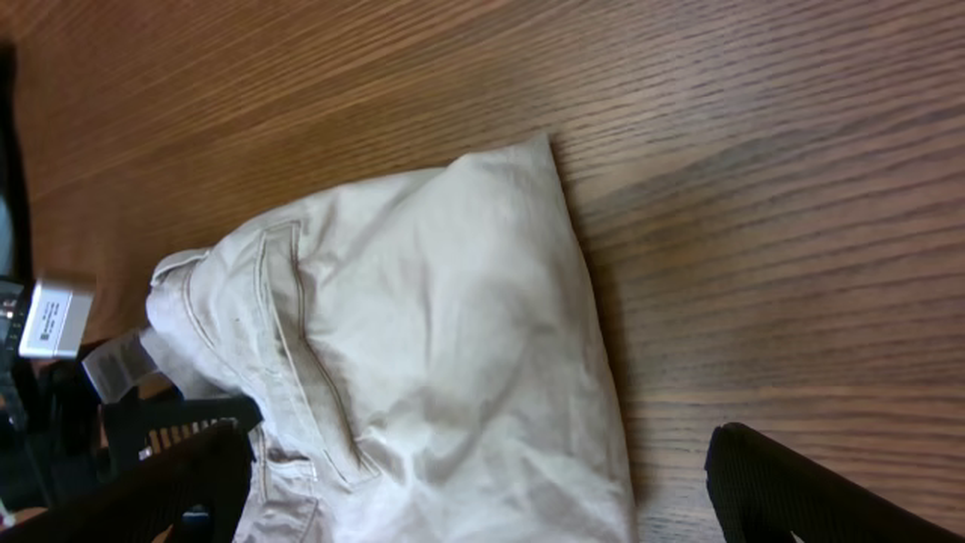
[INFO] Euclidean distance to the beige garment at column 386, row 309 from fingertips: 7.4 inches.
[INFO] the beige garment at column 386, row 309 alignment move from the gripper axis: Left 2.1 inches, then down 2.5 inches.
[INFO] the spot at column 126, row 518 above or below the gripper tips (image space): Below.
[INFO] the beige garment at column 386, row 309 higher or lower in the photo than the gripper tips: Higher.
